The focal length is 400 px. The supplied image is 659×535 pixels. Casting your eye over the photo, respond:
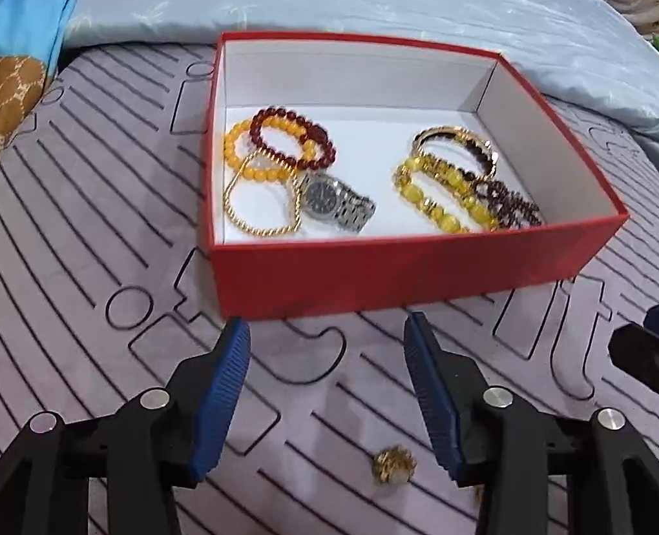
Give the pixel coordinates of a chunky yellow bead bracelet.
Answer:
(438,193)

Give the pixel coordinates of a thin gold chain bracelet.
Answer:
(260, 210)

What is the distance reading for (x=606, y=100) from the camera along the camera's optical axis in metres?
0.37

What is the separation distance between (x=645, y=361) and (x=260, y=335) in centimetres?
16.8

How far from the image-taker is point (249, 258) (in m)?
0.14

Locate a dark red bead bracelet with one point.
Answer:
(296,139)

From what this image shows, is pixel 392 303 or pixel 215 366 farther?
pixel 392 303

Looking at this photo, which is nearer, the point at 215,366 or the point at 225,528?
the point at 215,366

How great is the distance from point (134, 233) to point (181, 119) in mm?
108

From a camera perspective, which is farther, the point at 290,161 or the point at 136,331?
the point at 290,161

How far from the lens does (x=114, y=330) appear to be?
6.91 inches

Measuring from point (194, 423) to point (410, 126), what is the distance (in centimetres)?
27.9

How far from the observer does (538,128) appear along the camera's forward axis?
9.90 inches

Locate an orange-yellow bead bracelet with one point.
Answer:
(238, 145)

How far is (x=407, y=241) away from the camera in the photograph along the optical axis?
15.0 centimetres

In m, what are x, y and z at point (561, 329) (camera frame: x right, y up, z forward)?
(0.142, -0.042, 0.213)

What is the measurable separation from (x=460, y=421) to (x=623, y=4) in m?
1.38

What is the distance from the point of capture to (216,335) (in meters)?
0.18

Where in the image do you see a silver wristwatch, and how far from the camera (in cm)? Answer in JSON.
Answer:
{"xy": [334, 201], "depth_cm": 22.3}

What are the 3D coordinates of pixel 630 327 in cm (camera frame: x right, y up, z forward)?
(11.3, -2.7, 11.8)

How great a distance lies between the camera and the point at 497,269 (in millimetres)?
192

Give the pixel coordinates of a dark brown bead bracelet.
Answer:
(509, 206)

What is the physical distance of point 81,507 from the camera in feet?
0.20
